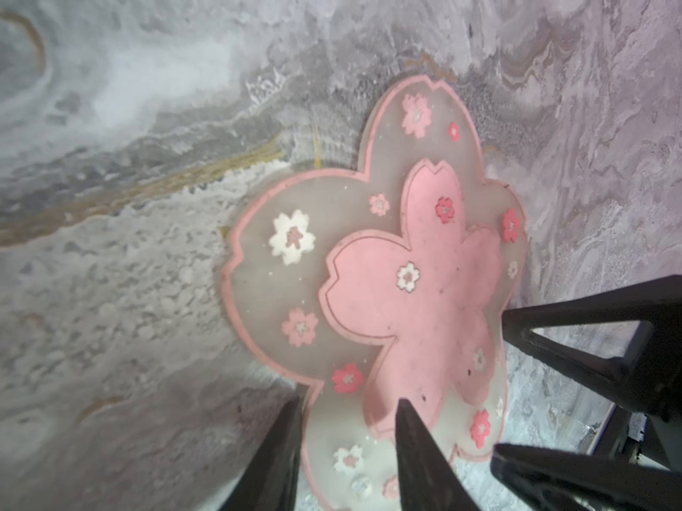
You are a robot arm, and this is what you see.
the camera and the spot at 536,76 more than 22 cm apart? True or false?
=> False.
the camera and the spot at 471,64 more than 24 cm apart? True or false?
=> False.
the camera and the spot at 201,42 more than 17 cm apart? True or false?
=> False.
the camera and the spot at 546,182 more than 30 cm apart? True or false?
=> False.
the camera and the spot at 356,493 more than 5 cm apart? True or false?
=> True.
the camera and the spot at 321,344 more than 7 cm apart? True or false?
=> True.
